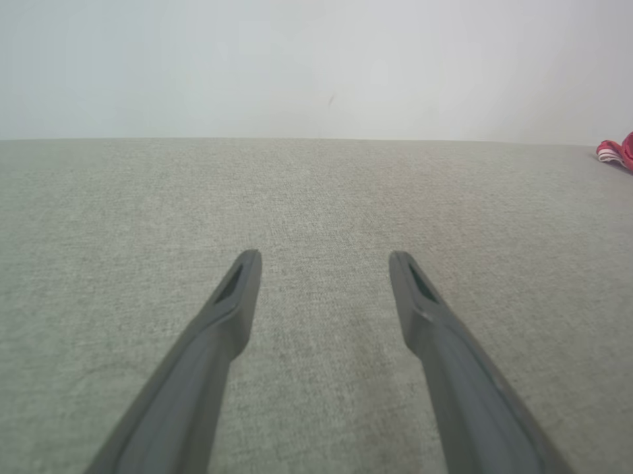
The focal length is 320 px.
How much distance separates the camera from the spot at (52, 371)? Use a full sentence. Relative to the camera, the spot at (52, 371) sits at a depth of 95mm.
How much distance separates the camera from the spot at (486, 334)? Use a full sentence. Relative to the camera, the spot at (486, 334) sits at a depth of 127mm.
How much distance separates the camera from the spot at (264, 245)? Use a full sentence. Relative to the camera, the spot at (264, 245) sits at a depth of 152mm.
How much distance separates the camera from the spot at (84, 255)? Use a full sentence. Relative to the camera, the spot at (84, 255) sits at a depth of 134mm.
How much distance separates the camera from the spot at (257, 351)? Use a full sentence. Relative to the camera, the spot at (257, 351) sits at a depth of 108mm.
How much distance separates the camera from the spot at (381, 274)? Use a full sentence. Relative to the camera, the spot at (381, 274) sits at a depth of 146mm.
